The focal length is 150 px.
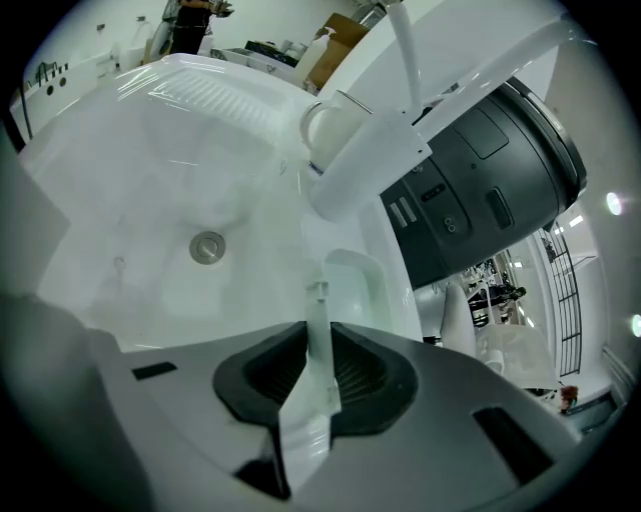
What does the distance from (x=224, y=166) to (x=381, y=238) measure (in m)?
0.309

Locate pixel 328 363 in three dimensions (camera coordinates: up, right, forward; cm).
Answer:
(-8.3, 0.6, 9.6)

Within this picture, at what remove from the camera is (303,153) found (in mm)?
196

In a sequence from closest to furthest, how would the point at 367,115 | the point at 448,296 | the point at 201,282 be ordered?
1. the point at 367,115
2. the point at 201,282
3. the point at 448,296

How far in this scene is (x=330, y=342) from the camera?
3.85 inches

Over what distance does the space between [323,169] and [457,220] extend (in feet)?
1.499

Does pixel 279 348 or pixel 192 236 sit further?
pixel 192 236

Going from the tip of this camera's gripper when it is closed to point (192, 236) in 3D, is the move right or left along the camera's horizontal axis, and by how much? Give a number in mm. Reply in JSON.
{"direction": "left", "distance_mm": 208}

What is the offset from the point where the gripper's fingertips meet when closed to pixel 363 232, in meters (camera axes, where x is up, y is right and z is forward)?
(0.073, 0.053, 0.052)

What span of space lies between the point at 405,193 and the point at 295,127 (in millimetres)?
422

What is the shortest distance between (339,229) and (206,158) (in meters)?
0.289

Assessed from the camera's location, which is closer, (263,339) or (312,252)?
(263,339)

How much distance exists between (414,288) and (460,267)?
20.0 centimetres

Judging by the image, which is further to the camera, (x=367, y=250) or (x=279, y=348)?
(x=367, y=250)

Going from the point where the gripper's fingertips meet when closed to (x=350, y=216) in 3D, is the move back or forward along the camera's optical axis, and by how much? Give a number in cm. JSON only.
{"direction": "forward", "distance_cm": 4.7}

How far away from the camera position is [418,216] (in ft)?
1.497

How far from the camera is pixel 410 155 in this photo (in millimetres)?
87

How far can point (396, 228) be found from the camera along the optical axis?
0.522 metres

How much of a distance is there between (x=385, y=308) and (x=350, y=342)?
76 millimetres

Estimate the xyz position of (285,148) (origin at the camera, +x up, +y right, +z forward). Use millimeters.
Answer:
(175, -59, 225)

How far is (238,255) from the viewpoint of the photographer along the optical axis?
0.235m

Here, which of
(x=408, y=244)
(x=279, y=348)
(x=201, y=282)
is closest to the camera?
(x=279, y=348)

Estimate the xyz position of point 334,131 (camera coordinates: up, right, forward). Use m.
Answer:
(0.128, 0.014, 0.137)

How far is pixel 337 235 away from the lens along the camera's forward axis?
149 mm

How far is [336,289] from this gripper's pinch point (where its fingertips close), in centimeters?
4.0

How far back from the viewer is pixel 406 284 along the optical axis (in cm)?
14.7

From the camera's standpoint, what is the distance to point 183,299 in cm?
16.9
